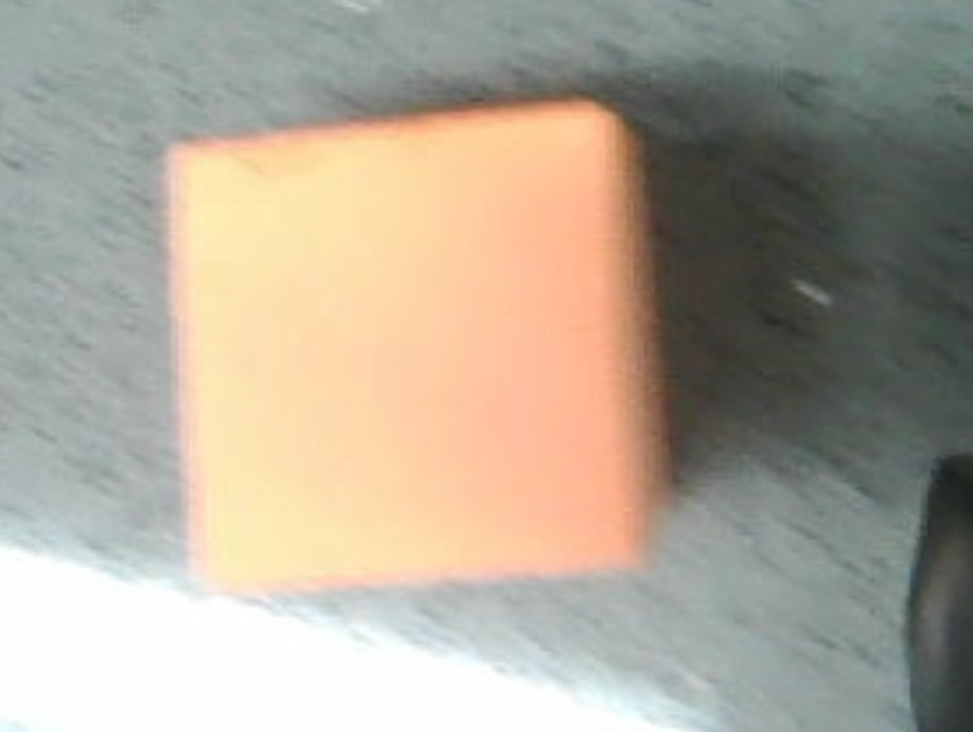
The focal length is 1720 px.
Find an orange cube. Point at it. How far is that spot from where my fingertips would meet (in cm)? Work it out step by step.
Where the fingertips would meet: pixel (460, 608), depth ≈ 11.7 cm
Orange cube: pixel (414, 295), depth ≈ 22.7 cm
Forward = object depth - fingertip depth = 22.7 - 11.7 = 11.0 cm
Right of the fingertips ≈ -0.3 cm
Down from the fingertips ≈ -1.1 cm
Straight-line distance = √(forward² + right² + down²) = √(11.0² + (-0.3)² + (-1.1)²) = 11.1 cm
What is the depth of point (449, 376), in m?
0.23
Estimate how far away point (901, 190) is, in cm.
27.6
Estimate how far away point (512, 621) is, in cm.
27.9
